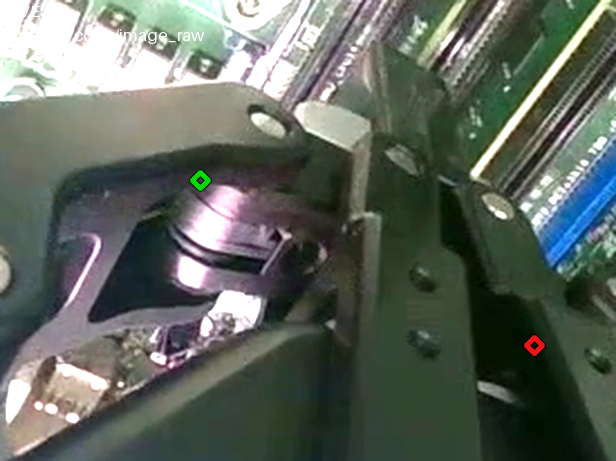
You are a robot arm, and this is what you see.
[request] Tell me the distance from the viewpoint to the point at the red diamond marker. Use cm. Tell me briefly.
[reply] I'd estimate 10.0 cm.
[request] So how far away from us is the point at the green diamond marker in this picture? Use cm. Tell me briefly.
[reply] Estimated at 10.8 cm.
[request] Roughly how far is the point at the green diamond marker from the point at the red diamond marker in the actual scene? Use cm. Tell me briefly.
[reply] ~4.4 cm
